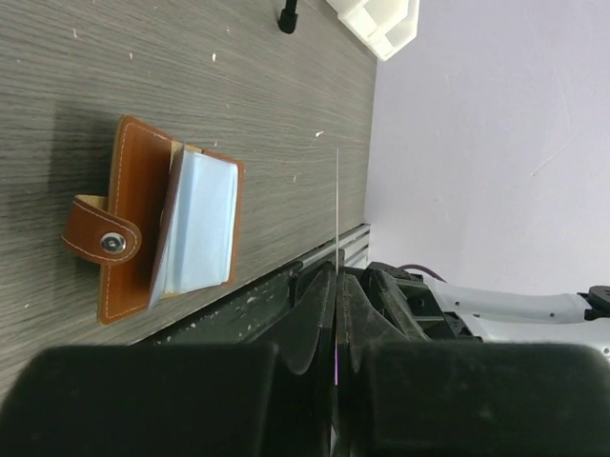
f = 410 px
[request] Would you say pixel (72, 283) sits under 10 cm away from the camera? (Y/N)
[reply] N
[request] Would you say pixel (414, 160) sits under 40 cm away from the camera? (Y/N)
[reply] N
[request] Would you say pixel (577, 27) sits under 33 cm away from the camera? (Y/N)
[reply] N
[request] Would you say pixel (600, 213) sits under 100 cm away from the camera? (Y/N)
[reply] Y
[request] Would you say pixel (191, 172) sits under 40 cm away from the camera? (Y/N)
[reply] Y
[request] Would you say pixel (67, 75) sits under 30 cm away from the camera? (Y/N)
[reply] Y
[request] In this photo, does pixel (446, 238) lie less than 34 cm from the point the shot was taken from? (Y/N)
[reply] N
